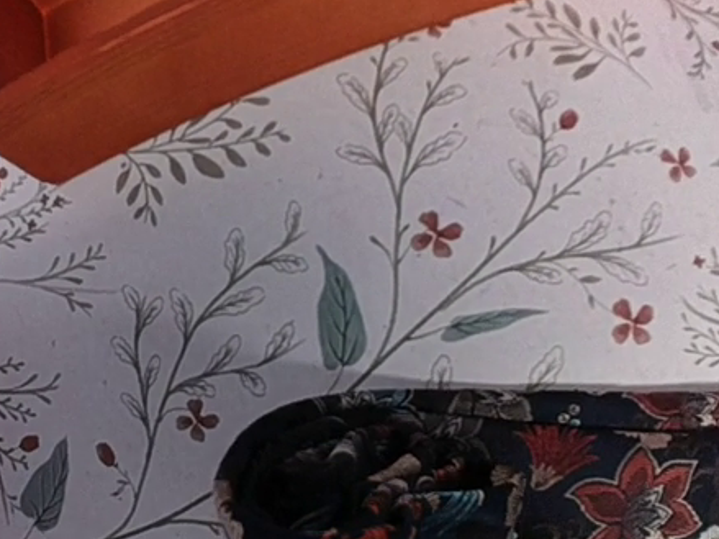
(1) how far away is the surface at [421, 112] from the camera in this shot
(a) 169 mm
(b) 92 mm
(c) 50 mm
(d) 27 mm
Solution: (a) 169 mm
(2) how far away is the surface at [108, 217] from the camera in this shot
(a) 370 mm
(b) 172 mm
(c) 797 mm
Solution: (b) 172 mm
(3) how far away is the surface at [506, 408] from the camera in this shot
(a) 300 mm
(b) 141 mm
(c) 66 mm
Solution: (b) 141 mm
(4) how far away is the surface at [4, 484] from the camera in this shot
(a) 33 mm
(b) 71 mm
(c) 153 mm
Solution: (c) 153 mm
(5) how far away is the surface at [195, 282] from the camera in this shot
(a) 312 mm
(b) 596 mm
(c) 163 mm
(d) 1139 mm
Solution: (c) 163 mm
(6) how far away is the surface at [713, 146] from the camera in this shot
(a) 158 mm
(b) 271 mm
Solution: (a) 158 mm
